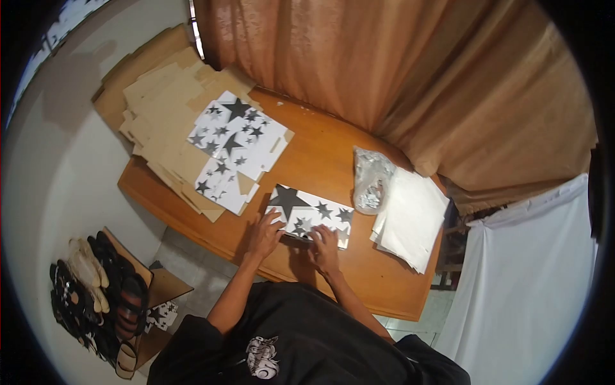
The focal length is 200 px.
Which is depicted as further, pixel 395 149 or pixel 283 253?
pixel 395 149

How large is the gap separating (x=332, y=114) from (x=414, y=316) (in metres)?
1.006

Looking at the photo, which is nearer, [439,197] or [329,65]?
[329,65]

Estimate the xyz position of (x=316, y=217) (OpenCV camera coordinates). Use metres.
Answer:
(0.046, 0.078, 0.623)

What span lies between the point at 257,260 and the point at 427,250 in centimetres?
70.4

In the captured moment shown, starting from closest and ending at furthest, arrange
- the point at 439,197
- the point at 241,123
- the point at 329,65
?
the point at 329,65, the point at 241,123, the point at 439,197

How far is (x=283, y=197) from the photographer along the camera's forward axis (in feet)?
2.066

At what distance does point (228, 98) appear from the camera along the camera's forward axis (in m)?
0.713

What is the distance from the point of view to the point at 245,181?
71.4cm

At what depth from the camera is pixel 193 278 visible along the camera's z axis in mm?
1170

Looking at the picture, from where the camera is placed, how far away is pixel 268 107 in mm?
822

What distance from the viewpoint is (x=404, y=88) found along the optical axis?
1.893 feet

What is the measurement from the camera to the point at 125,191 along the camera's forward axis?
655 millimetres

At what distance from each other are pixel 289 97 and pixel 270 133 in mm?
252

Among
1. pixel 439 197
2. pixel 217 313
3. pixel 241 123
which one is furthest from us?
pixel 439 197

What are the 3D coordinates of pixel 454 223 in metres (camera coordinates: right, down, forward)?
(1.427, 0.279, 1.427)

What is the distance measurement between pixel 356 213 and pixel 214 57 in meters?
1.020

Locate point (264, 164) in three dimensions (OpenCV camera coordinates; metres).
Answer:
(-0.145, -0.110, 0.744)

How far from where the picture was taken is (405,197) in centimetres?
78.1

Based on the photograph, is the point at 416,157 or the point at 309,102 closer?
the point at 416,157

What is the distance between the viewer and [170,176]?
62.6 centimetres

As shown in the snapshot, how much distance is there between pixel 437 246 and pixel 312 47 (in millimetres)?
972

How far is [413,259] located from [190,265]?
1.384m
